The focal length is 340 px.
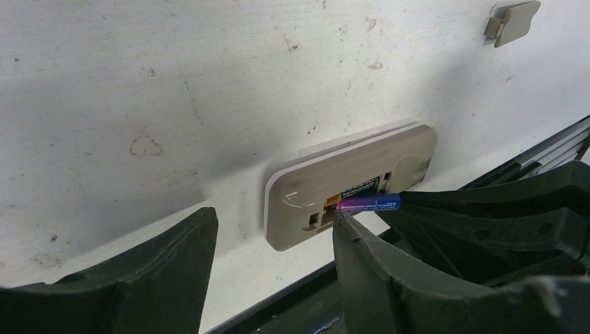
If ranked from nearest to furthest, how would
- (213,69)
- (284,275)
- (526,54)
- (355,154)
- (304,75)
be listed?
(213,69), (304,75), (355,154), (284,275), (526,54)

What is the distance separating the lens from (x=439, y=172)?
30.5 centimetres

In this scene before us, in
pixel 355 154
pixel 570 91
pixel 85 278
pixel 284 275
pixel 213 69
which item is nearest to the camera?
pixel 85 278

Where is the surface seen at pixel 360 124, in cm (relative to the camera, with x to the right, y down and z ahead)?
(3.8, -2.5, 20.0)

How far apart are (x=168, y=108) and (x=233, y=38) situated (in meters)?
0.036

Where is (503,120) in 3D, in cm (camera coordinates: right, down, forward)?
(20.0, -4.5, 33.0)

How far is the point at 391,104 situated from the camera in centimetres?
20.9

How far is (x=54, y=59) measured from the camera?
0.098m

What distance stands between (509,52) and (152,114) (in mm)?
269

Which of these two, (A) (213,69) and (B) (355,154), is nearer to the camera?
(A) (213,69)

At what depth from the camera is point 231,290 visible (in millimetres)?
210

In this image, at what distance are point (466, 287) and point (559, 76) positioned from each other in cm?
39.6

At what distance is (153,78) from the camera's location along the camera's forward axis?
0.117 meters

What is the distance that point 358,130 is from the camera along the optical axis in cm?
20.2

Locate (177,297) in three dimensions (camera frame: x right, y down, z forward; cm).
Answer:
(-3.4, 3.7, 9.4)

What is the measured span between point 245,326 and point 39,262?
0.550ft

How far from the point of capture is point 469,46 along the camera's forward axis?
0.748ft

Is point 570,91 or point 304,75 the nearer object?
point 304,75

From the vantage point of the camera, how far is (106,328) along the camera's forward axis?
0.189ft

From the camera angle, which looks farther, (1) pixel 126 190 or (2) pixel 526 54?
(2) pixel 526 54

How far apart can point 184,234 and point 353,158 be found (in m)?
0.106

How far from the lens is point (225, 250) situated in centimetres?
18.6

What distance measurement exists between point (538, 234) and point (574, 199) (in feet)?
0.108
